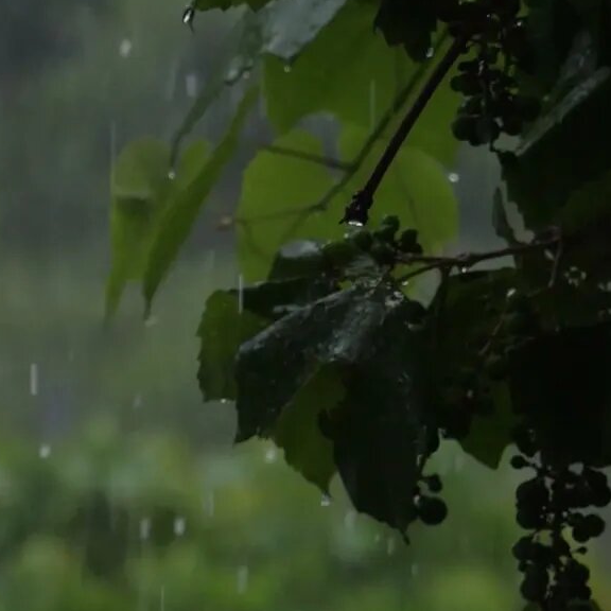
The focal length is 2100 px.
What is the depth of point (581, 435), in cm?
80.9
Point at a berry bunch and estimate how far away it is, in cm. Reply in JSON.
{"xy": [558, 547], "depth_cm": 81.6}
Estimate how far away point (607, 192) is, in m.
0.874
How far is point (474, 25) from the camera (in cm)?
80.0
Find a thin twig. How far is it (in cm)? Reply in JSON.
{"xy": [400, 137], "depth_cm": 83.7}
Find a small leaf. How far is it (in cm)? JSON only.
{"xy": [189, 201], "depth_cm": 97.5}
